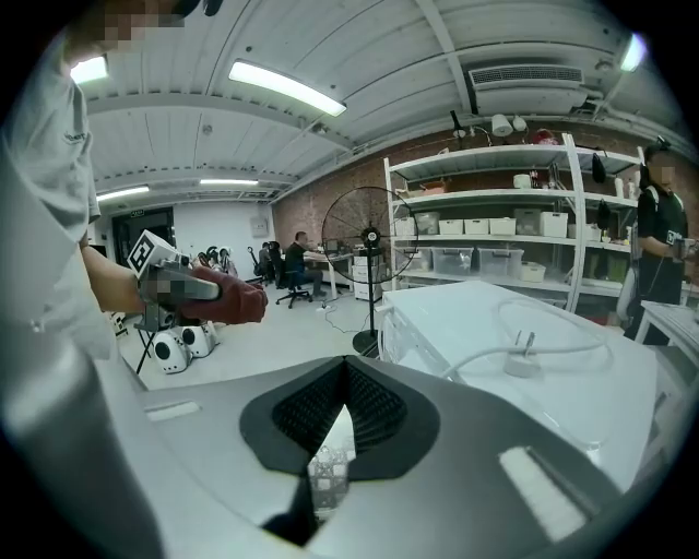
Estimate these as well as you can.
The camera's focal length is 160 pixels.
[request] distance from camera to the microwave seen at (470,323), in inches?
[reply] approx. 8.0 in
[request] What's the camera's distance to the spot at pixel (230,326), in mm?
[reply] approx. 2055 mm
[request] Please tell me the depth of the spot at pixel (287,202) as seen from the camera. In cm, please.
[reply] approx. 435.4 cm
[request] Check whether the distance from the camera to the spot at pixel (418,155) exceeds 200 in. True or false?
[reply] false
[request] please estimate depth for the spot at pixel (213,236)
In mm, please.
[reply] approx. 3858 mm
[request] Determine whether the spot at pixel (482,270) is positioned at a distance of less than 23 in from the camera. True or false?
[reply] false
